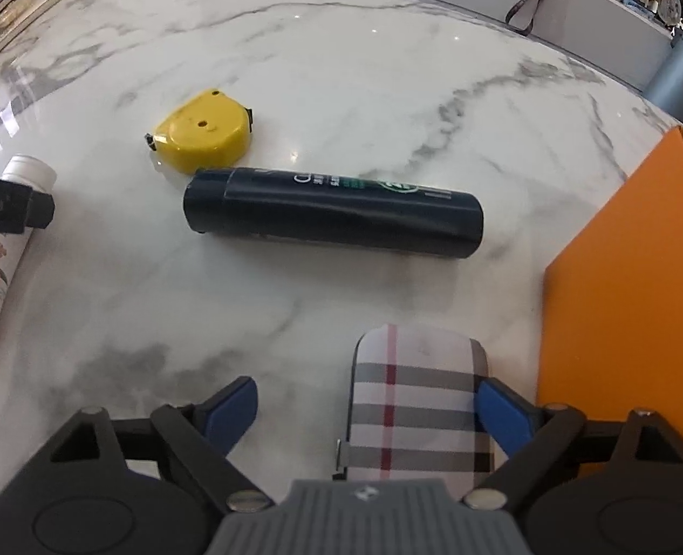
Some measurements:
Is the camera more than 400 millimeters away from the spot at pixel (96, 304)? no
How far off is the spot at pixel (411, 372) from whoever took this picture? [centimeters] Along the camera's viewing axis, the spot at pixel (411, 372) is 15 centimeters out.
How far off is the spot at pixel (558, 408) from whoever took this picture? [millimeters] Measured from the camera, the spot at pixel (558, 408) is 96 millimeters away.
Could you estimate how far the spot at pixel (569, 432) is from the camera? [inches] The camera sees the spot at pixel (569, 432) at a depth of 3 inches.
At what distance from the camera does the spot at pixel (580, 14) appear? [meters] Measured from the camera, the spot at pixel (580, 14) is 1.05 meters away.
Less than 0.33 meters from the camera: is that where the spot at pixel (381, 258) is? yes
